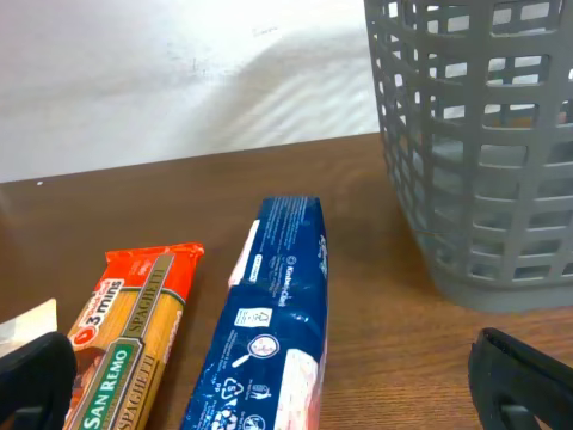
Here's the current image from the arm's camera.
Q: Is the orange San Remo spaghetti pack at (127,341) out past 70 centimeters from the camera? Reply YES or NO.
A: NO
Q: Is the blue packet at (264,323) out past 10 centimeters from the camera? Reply YES or NO.
A: YES
Q: Is the surface at (499,271) out past 20 centimeters from the camera? Reply YES or NO.
A: YES
Q: Is the surface at (565,398) out past 4 centimeters from the camera? Reply YES or NO.
A: YES
